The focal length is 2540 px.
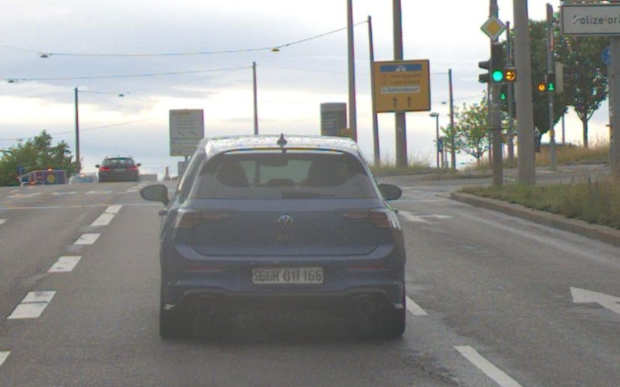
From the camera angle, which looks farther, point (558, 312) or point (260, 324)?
point (558, 312)

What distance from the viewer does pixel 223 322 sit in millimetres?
17060

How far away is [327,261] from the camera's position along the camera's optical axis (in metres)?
16.9

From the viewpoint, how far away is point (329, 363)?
16.3 metres

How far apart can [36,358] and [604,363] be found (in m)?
3.73

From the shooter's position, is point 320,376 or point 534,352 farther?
point 534,352

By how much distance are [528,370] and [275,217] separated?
2.03m

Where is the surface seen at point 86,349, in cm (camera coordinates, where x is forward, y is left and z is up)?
(1745, 153, -106)

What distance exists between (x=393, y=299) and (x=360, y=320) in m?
0.29

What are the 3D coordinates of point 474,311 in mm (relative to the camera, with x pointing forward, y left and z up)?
(20484, -1318, -949)

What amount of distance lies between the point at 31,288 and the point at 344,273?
23.1ft

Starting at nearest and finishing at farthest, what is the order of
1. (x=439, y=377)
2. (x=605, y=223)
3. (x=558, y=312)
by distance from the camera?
(x=439, y=377), (x=558, y=312), (x=605, y=223)

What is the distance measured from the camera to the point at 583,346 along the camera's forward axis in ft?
57.2

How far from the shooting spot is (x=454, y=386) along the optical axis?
14.7 m

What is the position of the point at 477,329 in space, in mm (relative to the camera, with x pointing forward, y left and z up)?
(18761, -1231, -1000)

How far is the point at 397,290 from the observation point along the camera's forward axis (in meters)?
16.9

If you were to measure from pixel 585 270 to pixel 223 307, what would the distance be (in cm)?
940

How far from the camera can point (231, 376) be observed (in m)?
15.4

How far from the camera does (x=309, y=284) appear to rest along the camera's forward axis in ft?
55.2

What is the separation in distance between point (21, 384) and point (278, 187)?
263cm

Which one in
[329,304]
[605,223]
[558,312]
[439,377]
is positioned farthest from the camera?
[605,223]

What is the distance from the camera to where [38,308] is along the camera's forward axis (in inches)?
840

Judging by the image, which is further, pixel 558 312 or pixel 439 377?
pixel 558 312
